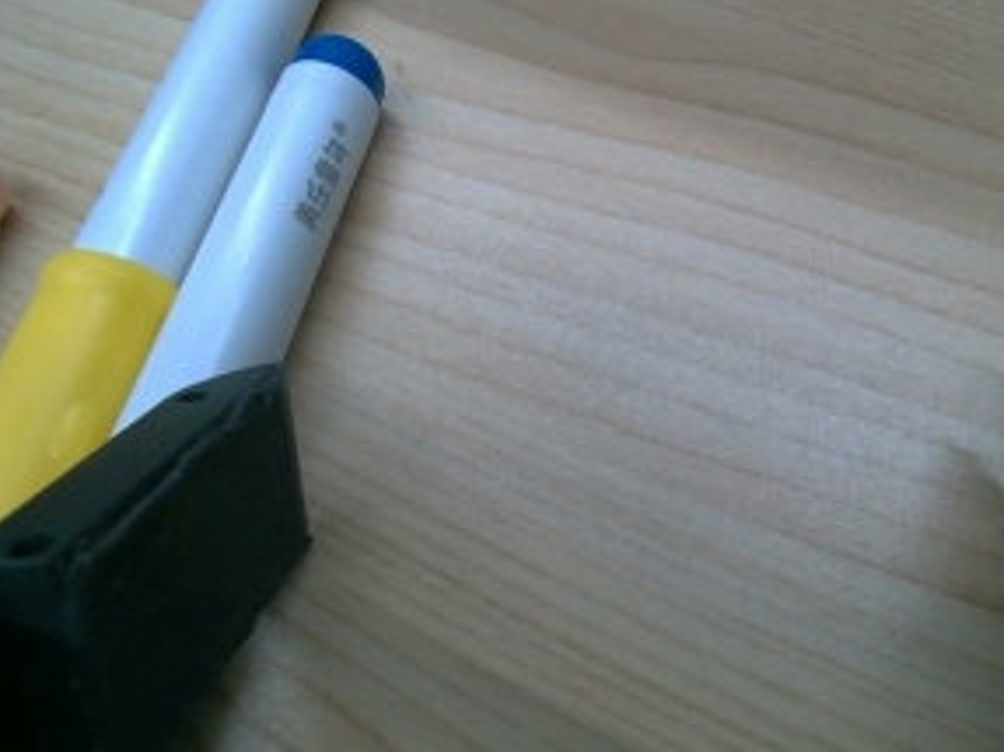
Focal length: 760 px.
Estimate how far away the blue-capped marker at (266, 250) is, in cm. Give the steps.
Physical span ≈ 1.5 cm
Endpoints: (212, 226), (317, 274)
Apparent span = √((317 − 212)² + (274 − 226)²) = 115 px
Distance = focal length × physical span ÷ apparent span = 760 × 1.5 ÷ 115 = 9.9 cm
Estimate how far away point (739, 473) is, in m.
0.099
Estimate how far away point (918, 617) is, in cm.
9.1
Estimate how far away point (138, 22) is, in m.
0.136
